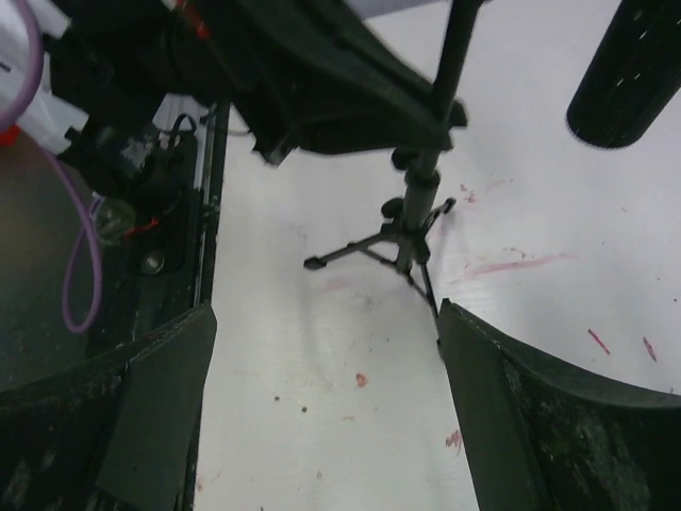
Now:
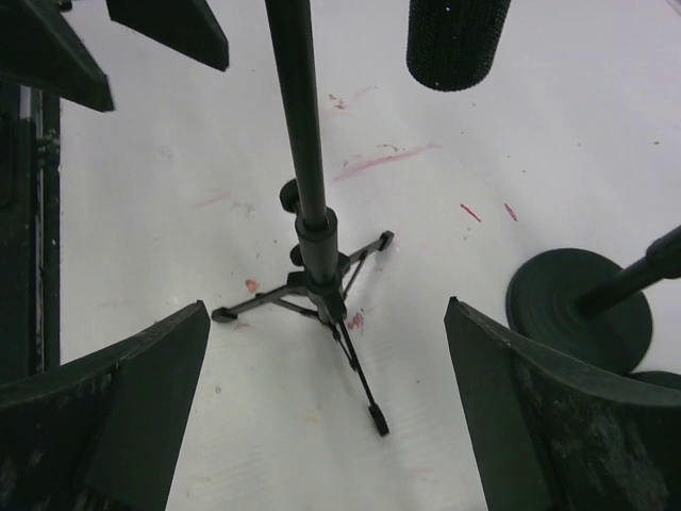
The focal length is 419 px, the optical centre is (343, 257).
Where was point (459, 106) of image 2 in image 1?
[604, 211]
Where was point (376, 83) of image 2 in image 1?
[512, 176]
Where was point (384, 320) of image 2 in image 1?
hidden
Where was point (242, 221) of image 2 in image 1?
[360, 313]
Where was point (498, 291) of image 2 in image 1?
hidden
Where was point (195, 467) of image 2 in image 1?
out of view
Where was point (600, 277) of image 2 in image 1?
out of view
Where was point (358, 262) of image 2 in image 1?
hidden
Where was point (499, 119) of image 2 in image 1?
[653, 232]
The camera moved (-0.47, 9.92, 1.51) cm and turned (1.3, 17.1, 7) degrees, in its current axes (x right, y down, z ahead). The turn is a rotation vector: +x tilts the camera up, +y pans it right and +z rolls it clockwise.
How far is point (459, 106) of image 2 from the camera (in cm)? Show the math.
Match in image 1: (604, 211)
Lens distortion: small
With the camera's turn undone = (604, 211) rotated by (-1.3, -17.1, -7) degrees = (448, 205)
Parallax in y = 205 - 106 = 99 px
Pixels from centre = 205 - 257 = -52 px
Depth = (focal length * move down - pixels from centre * move ahead) / parallax = (419 * 9.92 - (-52) * 1.51) / 99 = (4156.48 - (-78.52)) / 99 = 4235 / 99 = 42.8 cm
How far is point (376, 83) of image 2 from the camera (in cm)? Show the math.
Match in image 1: (512, 176)
Lens distortion: small
With the camera's turn undone = (512, 176) rotated by (-1.3, -17.1, -7) degrees = (369, 180)
Parallax in y = 180 - 83 = 97 px
Pixels from centre = 180 - 257 = -77 px
Depth = (focal length * move down - pixels from centre * move ahead) / parallax = (419 * 9.92 - (-77) * 1.51) / 97 = (4156.48 - (-116.27)) / 97 = 4272.75 / 97 = 44.0 cm
